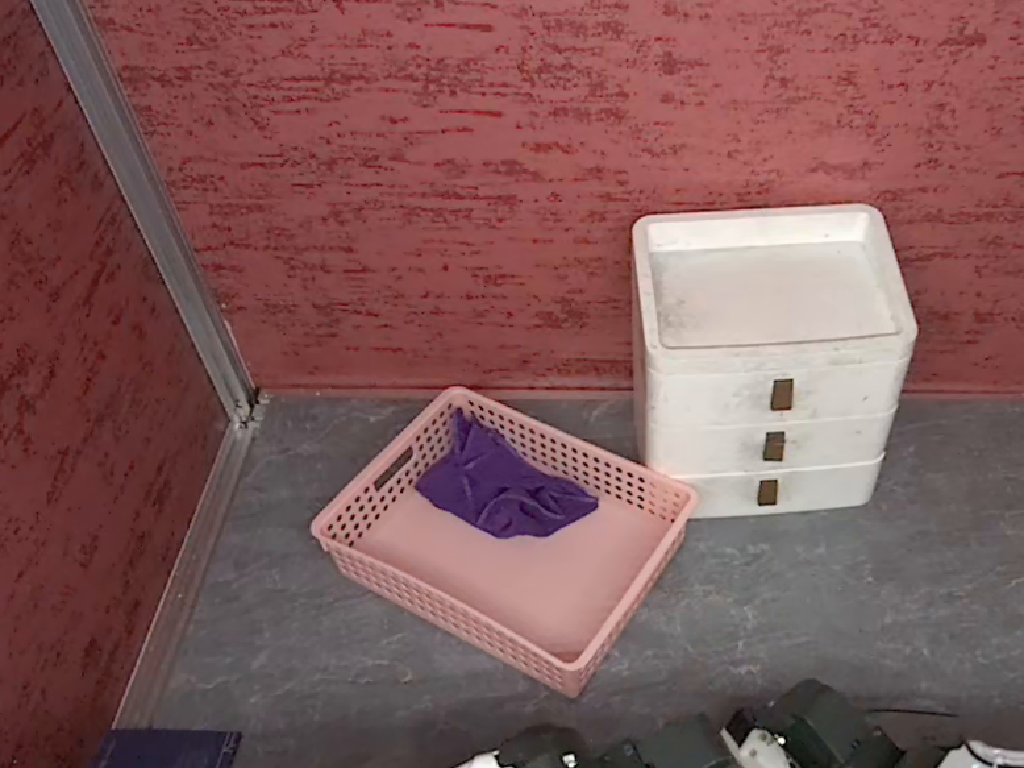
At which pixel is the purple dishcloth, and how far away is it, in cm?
(486, 482), 110.0 cm
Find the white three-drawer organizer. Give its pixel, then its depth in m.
(766, 405), 0.978 m
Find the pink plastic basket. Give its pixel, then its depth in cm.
(554, 605), 103.9 cm
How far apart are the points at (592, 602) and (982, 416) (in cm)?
56.2
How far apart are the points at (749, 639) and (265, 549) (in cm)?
55.5
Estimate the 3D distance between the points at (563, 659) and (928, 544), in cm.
45.7
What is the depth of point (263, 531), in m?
1.10
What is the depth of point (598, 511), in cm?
111.1
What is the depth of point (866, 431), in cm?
102.6
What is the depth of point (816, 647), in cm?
101.4
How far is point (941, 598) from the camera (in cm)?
104.8
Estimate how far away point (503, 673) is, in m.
0.98
